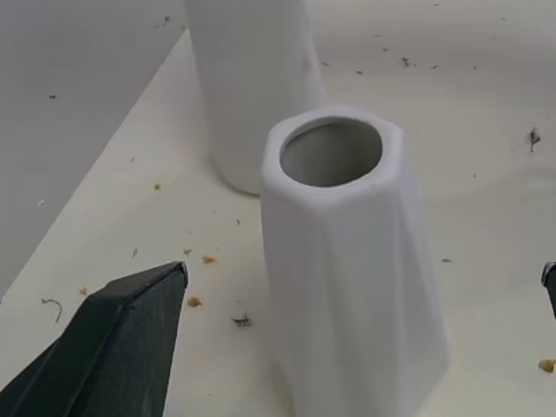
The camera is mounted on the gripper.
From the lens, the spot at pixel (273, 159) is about 163 mm away.
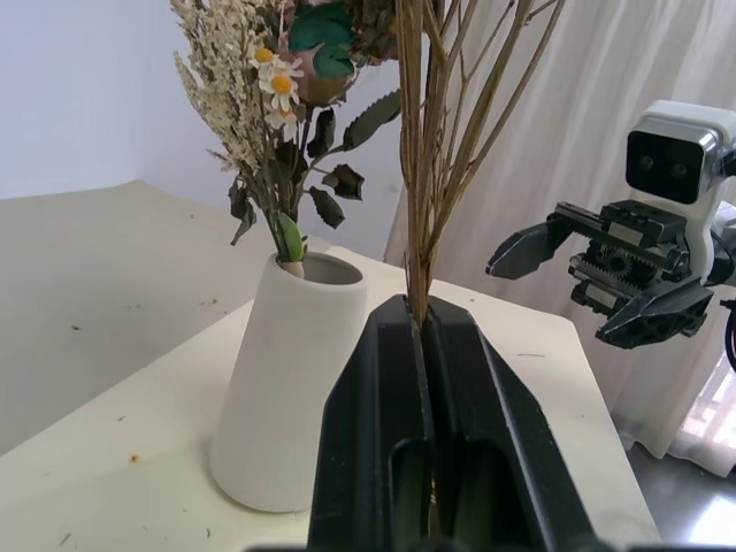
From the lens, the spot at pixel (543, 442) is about 63 mm away.
